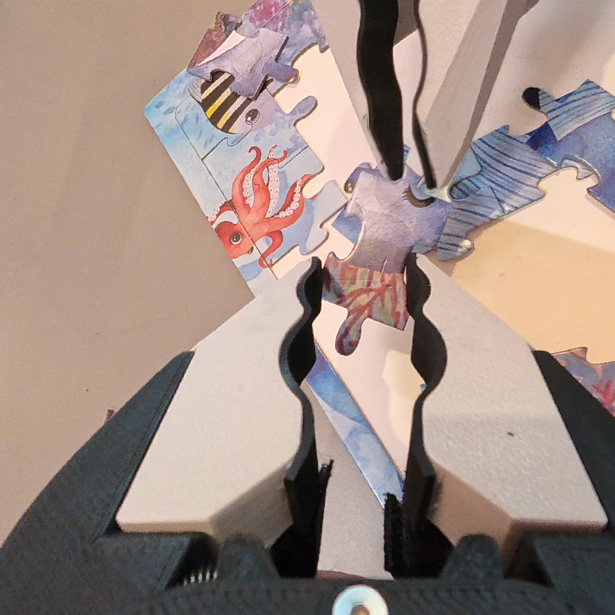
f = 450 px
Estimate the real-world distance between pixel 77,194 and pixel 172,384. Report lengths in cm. ~21.1 cm.
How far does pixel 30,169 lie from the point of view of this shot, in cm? ~27.8 cm.
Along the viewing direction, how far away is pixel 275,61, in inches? ~8.6 in.
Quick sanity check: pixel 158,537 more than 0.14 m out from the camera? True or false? False.
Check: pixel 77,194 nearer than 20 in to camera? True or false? True.
